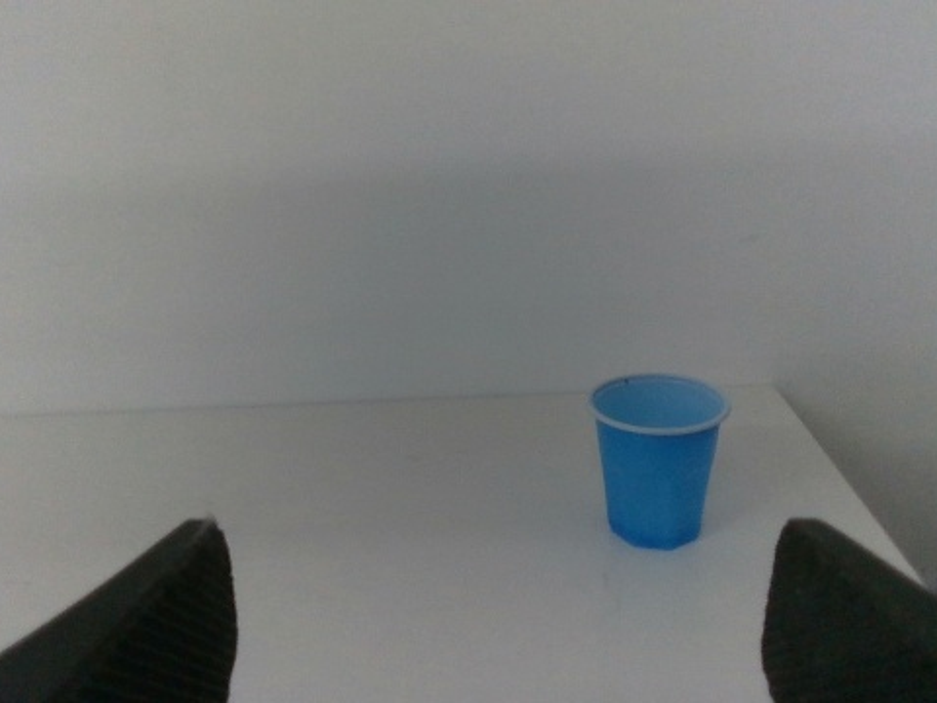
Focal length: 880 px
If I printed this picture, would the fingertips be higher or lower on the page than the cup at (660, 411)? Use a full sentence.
In the picture, the fingertips appear lower than the cup at (660, 411).
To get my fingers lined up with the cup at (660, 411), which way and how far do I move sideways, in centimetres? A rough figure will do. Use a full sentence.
With respect to the gripper tips, the lateral displacement of the cup at (660, 411) is 11 cm to the right.
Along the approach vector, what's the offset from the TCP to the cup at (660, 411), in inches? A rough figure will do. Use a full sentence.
Only counting the approach direction, the cup at (660, 411) is forward of the fingertip plane by 13 in.
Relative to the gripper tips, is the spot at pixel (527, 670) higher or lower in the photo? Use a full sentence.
The spot at pixel (527, 670) is lower in the photo.
